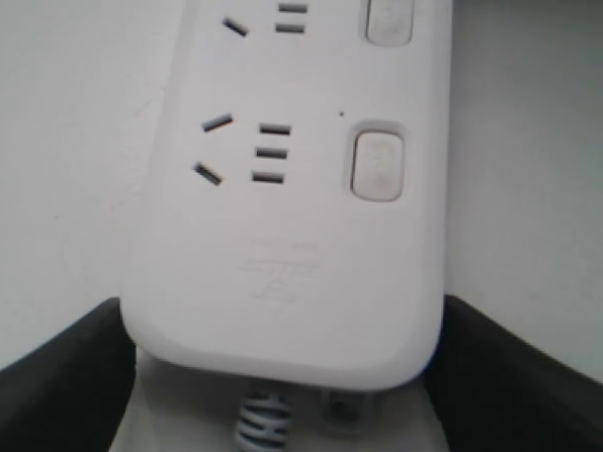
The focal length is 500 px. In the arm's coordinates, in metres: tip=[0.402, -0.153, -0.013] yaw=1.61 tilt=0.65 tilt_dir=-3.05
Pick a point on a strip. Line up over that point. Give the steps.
Strip: at (279, 274)
Going straight down, the gripper lands at: (284, 352)
Gap right in the picture ~ 0.000 m
Gap up in the picture ~ 0.014 m
Picture right, in the arm's axes = (cos(yaw), sin(yaw)) = (cos(1.61), sin(1.61)) = (-0.039, 0.999)
Picture up, in the arm's axes = (-sin(yaw), cos(yaw)) = (-0.999, -0.039)
Move = gap right * picture right + gap up * picture up = 0.000 * (-0.039, 0.999) + 0.014 * (-0.999, -0.039) = (-0.014, -0.001) m
New position = tip + move = (0.402, -0.153) + (-0.014, -0.001) = (0.388, -0.154) m
Length of the move = sqrt((-0.014)**2 + (-0.001)**2) = 0.014 m
Lined up before moving (within 0.02 m)? 0.014 < 0.02, so yes
